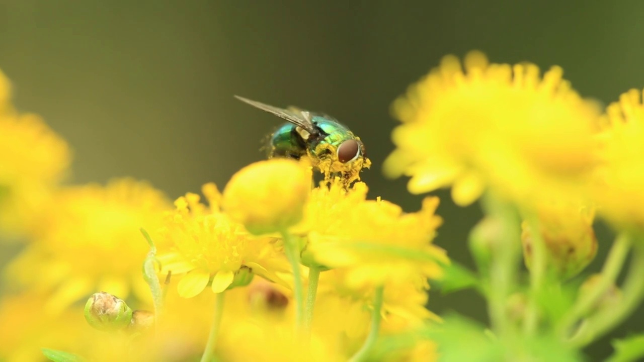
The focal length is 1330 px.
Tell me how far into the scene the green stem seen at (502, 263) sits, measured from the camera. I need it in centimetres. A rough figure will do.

8 centimetres

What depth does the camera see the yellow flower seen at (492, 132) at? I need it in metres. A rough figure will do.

0.08 metres

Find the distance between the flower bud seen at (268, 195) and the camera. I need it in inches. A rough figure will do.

3 inches

